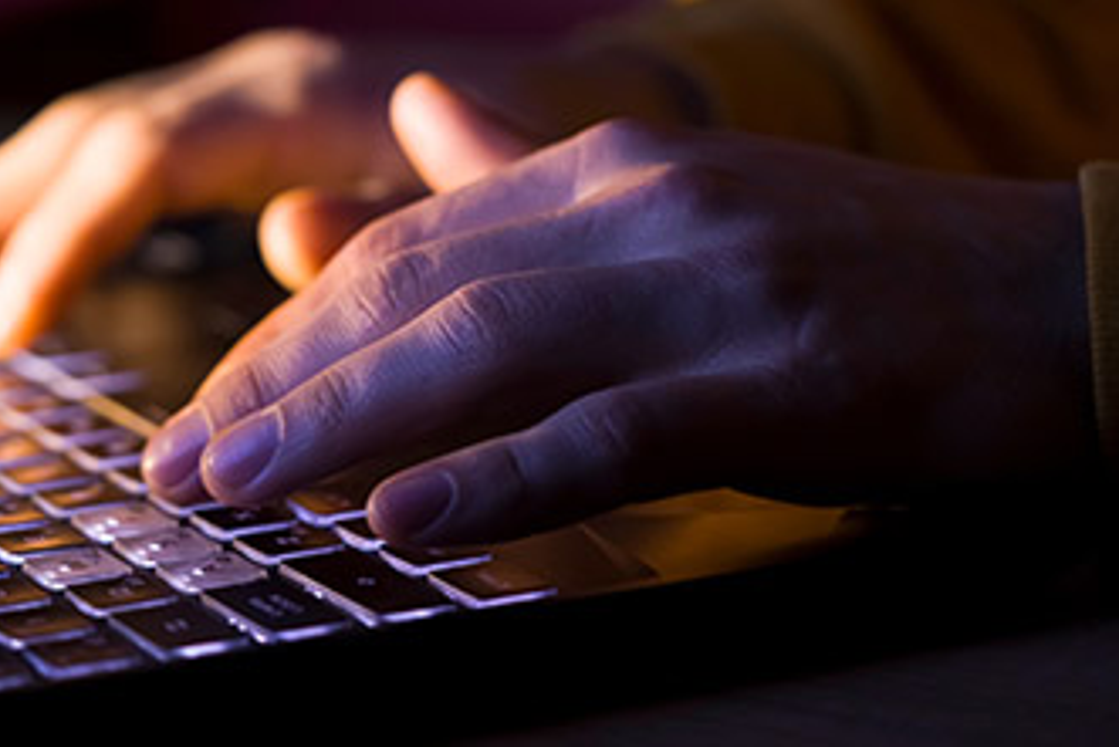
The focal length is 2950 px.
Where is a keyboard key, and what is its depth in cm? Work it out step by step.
Pixel: (370, 586)
Edge pixels: (285, 566), (447, 610)
Apparent size = √((447 − 285)² + (610 − 566)²) = 168 px
True size ≈ 2.7 cm
Distance from the camera = focal length × true size ÷ apparent size = 2950 × 2.7 ÷ 168 = 47.4 cm
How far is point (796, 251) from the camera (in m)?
0.53
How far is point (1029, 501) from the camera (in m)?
0.51
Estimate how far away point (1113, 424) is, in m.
0.51
